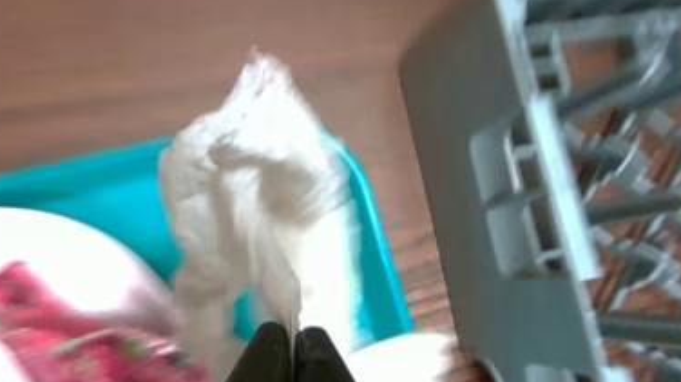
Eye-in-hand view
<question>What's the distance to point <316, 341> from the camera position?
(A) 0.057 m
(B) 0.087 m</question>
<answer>B</answer>
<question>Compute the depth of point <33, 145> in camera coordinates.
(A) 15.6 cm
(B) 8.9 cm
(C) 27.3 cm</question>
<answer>C</answer>
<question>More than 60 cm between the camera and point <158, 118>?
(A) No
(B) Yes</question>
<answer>A</answer>
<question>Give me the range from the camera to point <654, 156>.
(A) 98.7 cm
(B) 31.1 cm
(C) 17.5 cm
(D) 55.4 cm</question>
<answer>B</answer>
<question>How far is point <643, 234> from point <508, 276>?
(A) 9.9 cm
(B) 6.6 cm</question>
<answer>A</answer>
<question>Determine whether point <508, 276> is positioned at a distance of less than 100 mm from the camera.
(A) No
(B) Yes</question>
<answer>A</answer>
